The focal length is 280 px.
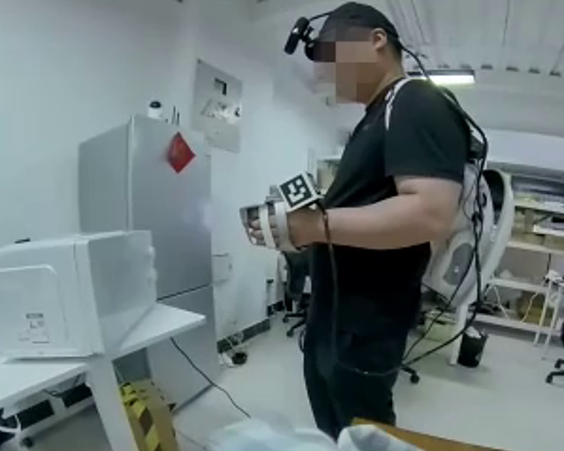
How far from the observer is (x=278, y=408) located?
1386mm

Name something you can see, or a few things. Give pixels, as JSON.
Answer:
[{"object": "white desk", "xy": [83, 367]}]

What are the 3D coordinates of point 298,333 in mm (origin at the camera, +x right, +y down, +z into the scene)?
(137, 949, 2432)

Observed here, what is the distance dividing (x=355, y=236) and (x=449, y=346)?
2163 millimetres

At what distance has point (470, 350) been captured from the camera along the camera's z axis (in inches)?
66.63

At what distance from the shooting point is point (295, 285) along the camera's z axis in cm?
233.7

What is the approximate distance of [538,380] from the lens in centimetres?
135.4

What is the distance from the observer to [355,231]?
1.725ft

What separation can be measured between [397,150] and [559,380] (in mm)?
2301

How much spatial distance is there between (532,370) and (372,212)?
224.0 centimetres

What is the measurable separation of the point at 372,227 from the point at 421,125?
0.228 meters

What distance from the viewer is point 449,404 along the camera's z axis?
126.4 centimetres

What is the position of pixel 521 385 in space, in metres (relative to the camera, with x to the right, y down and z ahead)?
(1.652, 1.005, 1.329)

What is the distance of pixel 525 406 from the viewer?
1.117 metres

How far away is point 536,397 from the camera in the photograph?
117.7 cm

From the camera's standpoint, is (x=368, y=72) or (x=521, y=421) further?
(x=521, y=421)
